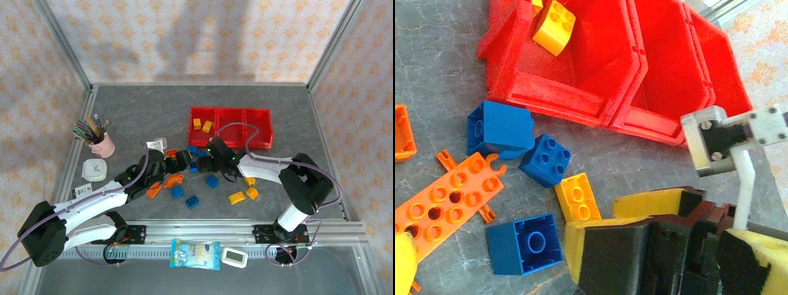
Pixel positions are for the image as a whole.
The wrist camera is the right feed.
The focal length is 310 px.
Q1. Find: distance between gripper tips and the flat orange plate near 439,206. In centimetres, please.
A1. Roughly 12 centimetres

